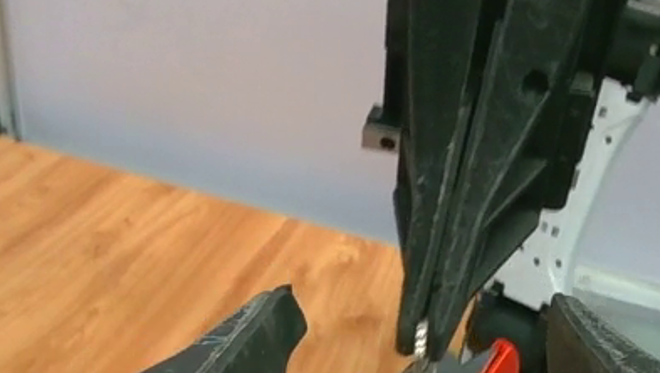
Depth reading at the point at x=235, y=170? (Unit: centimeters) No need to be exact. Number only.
103
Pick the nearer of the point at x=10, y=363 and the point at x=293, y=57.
point at x=10, y=363
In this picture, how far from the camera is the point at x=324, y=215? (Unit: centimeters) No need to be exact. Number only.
102
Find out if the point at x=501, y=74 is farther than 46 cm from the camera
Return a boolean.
False
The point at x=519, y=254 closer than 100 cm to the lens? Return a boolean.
True
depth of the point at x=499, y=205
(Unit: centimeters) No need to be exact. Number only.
21
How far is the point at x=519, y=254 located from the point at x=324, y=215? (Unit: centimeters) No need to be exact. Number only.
46
